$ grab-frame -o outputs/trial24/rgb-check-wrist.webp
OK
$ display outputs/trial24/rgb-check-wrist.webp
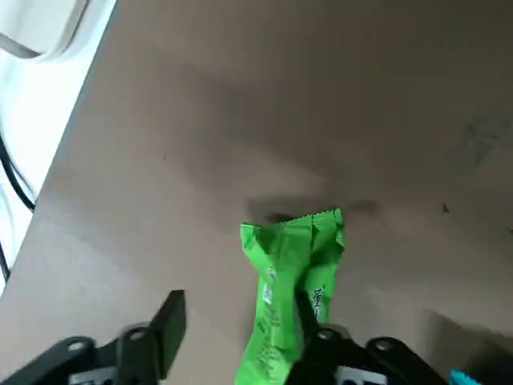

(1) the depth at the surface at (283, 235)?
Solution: 16.6 cm.
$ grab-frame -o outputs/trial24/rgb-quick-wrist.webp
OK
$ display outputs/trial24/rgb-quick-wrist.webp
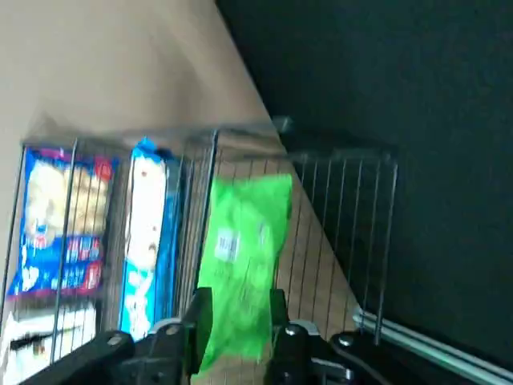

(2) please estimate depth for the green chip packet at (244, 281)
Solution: 17.8 cm.
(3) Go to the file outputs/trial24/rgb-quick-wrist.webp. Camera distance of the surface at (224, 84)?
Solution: 61.3 cm.
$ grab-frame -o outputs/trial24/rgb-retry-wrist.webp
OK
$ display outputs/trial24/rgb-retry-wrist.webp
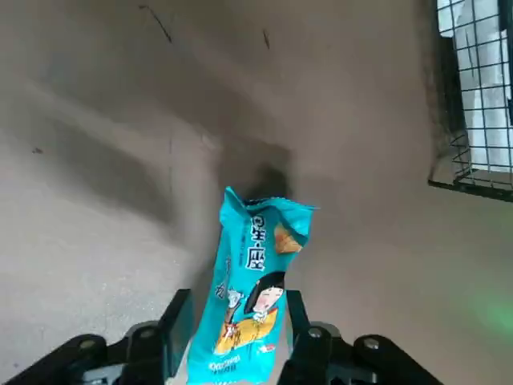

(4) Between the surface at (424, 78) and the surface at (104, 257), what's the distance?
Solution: 24.3 cm.
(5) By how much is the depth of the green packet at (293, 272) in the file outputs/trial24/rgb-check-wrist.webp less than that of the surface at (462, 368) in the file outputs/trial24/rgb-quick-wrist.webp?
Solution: 55.9 cm.
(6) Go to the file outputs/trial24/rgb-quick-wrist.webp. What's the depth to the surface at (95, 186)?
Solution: 44.7 cm.
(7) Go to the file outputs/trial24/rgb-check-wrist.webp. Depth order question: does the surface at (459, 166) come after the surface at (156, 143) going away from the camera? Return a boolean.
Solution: False
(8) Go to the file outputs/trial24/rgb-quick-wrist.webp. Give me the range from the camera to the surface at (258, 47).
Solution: 62.1 cm.
